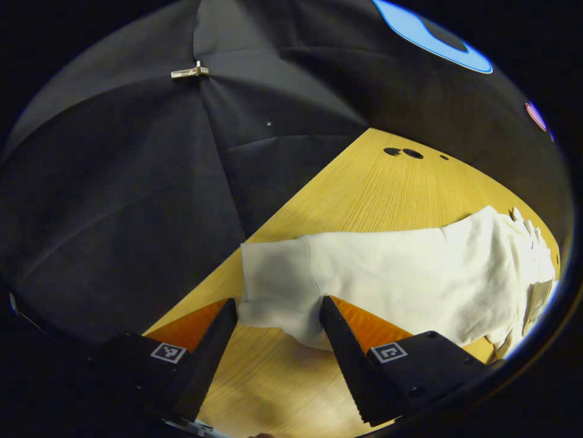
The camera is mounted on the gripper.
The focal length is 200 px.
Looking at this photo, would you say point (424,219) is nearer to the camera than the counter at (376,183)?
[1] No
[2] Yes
2
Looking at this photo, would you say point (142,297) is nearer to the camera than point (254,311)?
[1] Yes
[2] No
2
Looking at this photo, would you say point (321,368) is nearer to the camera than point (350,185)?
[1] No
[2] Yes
2
